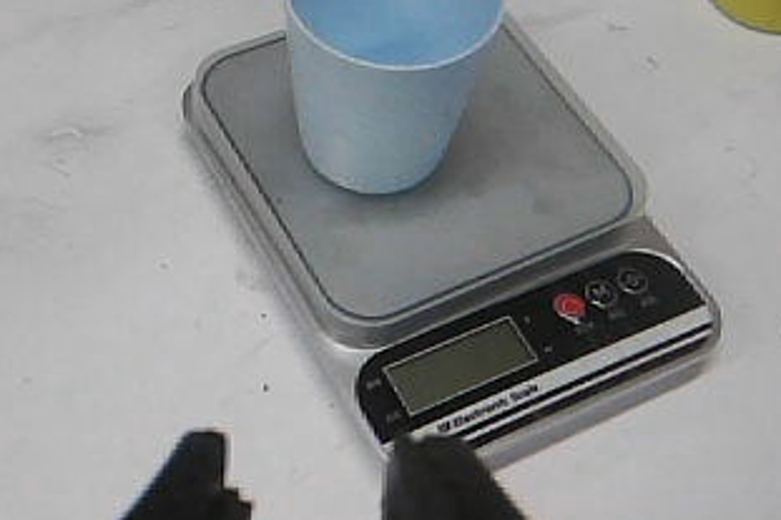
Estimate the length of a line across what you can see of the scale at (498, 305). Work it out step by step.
Real span ≈ 14.3 cm
Opposite edges: (294, 303), (601, 130)
Span in the image = √((601 - 294)² + (303 - 130)²) = 352 px
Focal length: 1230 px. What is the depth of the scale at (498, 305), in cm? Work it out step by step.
Distance = focal length · real span / span in the image = 1230 · 14.3 / 352 = 50.0 cm
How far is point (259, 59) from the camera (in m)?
0.499
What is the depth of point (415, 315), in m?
0.437
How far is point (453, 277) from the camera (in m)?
0.444
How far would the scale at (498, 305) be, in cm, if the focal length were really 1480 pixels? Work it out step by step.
Distance = focal length · real span / span in the image = 1480 · 14.3 / 352 = 60.1 cm
